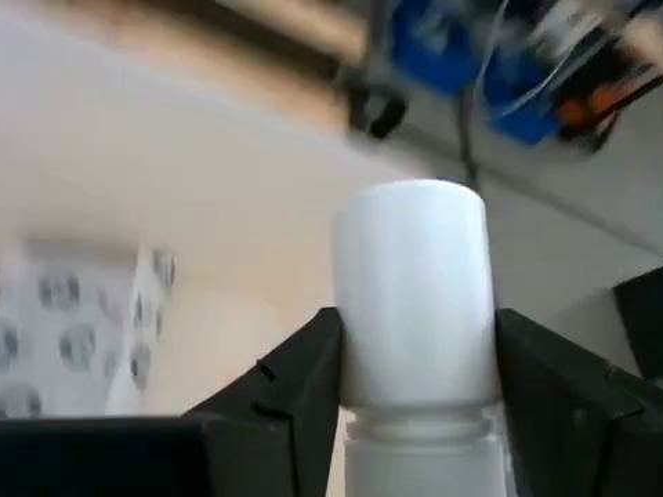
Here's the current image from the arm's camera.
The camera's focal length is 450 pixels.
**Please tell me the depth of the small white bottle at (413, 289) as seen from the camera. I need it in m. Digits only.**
0.092

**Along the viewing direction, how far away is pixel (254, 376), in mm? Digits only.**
72

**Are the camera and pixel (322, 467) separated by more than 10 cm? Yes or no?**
No.

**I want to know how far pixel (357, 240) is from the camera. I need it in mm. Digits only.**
101

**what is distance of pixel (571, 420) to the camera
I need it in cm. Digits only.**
6.3

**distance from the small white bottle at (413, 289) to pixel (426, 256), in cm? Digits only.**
0.8

